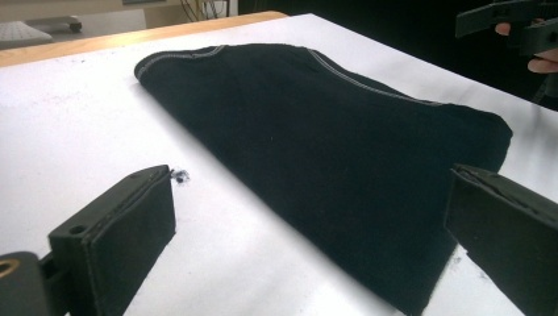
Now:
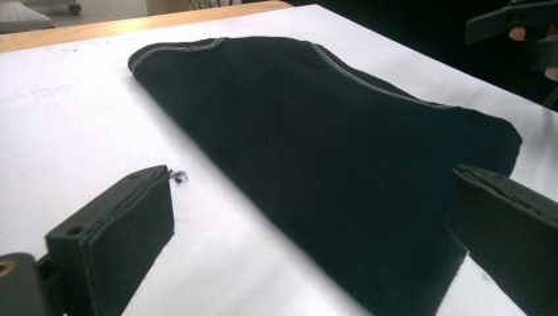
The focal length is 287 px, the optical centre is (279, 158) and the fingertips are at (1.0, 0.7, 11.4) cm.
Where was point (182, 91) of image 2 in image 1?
[187, 95]
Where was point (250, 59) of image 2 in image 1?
[250, 65]
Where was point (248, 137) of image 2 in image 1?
[250, 135]
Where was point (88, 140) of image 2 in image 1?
[99, 142]
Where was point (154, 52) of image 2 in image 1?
[159, 59]
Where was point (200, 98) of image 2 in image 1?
[204, 101]
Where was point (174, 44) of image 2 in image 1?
[177, 52]
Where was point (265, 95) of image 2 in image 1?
[265, 97]
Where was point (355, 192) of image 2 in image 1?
[354, 183]
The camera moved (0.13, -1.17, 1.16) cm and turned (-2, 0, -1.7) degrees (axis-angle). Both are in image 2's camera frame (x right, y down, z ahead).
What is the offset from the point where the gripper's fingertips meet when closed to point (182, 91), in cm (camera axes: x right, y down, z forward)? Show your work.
Same point in image 1: (187, 95)
Lens distortion: small
Without the rotation = (187, 95) rotated by (2, 0, 1.7) degrees = (188, 82)
Disparity in y = 82 - 91 = -9 px, too small to triangulate
Depth by eye ≈ 26.0 cm
Right of the camera = (x - centre x) · depth / focal length = (182 - 279) · 26.0 / 287 = -8.8 cm
Down from the camera = (y - centre y) · depth / focal length = (91 - 158) · 26.0 / 287 = -6.1 cm
Offset = (right, down, depth) - fingertips = (-8.8, -6.1, 26.0) - (1.0, 0.7, 11.4) = (-9.8, -6.8, 14.6) cm
Between the fingers? no
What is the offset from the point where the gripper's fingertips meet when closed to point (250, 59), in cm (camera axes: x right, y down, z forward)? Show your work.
Same point in image 1: (250, 65)
Lens distortion: small
Without the rotation = (250, 65) rotated by (2, 0, 1.7) degrees = (253, 53)
Disparity in y = 53 - 59 = -6 px, too small to triangulate
Depth by eye ≈ 31.9 cm
Right of the camera = (x - centre x) · depth / focal length = (250 - 279) · 31.9 / 287 = -3.2 cm
Down from the camera = (y - centre y) · depth / focal length = (59 - 158) · 31.9 / 287 = -11.0 cm
Offset = (right, down, depth) - fingertips = (-3.2, -11.0, 31.9) - (1.0, 0.7, 11.4) = (-4.2, -11.7, 20.5) cm
Between the fingers? no
